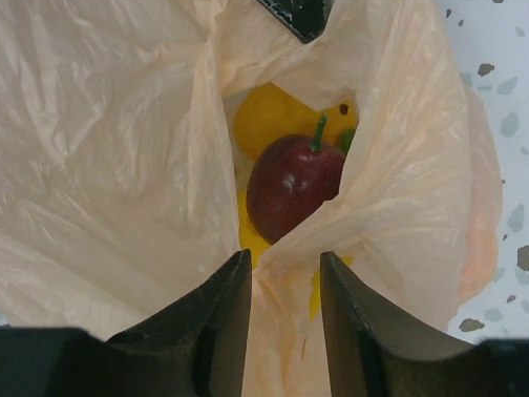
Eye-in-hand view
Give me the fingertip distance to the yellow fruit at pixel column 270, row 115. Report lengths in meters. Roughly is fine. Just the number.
0.12

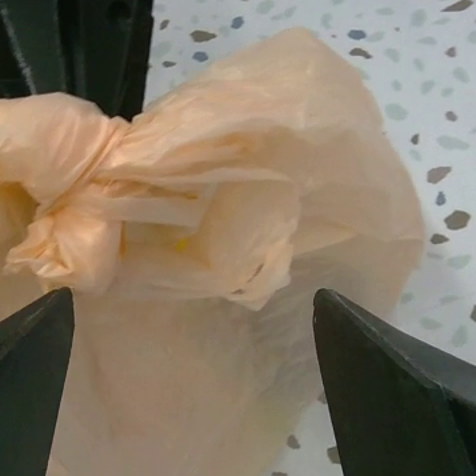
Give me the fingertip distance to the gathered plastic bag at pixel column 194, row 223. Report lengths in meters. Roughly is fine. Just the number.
0.04

